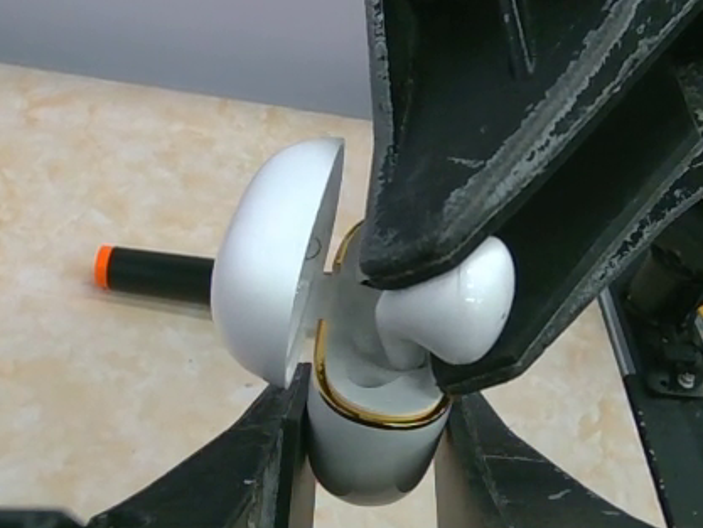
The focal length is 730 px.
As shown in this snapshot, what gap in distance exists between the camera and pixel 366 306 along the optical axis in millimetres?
110

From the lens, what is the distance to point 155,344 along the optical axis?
54.4cm

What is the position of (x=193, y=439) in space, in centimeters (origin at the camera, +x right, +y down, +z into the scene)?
(-10.7, 11.9, 49.2)

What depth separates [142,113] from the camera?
75.2 cm

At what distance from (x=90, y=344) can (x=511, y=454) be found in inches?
19.24

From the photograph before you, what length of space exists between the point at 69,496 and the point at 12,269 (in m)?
0.209

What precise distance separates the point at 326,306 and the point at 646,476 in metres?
0.498

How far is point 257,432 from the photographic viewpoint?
0.339 ft

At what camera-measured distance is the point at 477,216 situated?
0.296 ft

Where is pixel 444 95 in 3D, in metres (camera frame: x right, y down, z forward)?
(0.014, -0.026, 0.112)

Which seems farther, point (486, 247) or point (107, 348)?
point (107, 348)

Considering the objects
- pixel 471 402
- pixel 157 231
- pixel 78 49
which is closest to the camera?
pixel 471 402

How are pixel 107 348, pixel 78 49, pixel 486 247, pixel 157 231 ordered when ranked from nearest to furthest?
pixel 486 247
pixel 107 348
pixel 157 231
pixel 78 49

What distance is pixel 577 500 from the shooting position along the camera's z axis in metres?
0.081

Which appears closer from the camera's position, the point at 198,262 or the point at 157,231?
the point at 198,262

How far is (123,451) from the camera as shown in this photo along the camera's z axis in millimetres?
476

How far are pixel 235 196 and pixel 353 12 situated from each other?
257 mm

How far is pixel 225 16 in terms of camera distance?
0.797 m

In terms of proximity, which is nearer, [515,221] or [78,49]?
[515,221]

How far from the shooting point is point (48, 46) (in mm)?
823

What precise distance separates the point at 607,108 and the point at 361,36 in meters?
0.746

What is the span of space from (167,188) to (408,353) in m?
0.605

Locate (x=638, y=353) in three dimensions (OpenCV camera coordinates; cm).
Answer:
(24.5, 7.7, 61.2)
